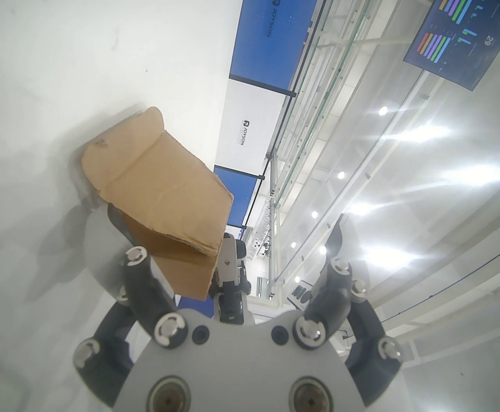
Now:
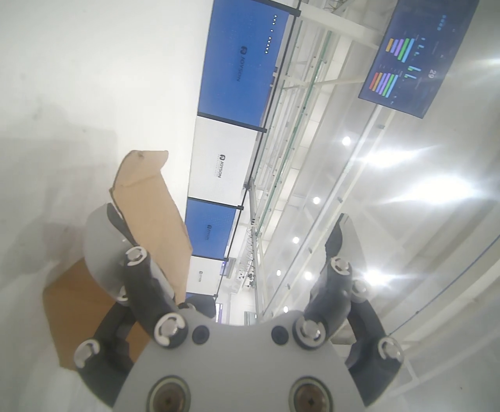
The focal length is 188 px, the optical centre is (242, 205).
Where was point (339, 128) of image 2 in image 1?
[376, 96]
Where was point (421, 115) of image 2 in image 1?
[471, 87]
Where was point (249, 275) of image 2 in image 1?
[264, 244]
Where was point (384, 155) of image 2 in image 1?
[424, 130]
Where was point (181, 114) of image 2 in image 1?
[217, 66]
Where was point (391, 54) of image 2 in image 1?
[445, 13]
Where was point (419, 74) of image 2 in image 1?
[474, 39]
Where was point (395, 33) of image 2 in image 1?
out of view
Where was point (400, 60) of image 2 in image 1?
[455, 21]
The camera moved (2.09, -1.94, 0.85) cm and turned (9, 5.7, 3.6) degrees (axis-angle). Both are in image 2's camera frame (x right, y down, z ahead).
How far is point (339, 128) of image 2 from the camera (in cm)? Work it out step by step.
In image 1: (376, 96)
Lens distortion: too large to triangulate
Depth by eye ≈ 522.6 cm
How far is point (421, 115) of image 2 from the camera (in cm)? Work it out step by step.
In image 1: (471, 87)
Lens distortion: too large to triangulate
Depth by eye ≈ 243.2 cm
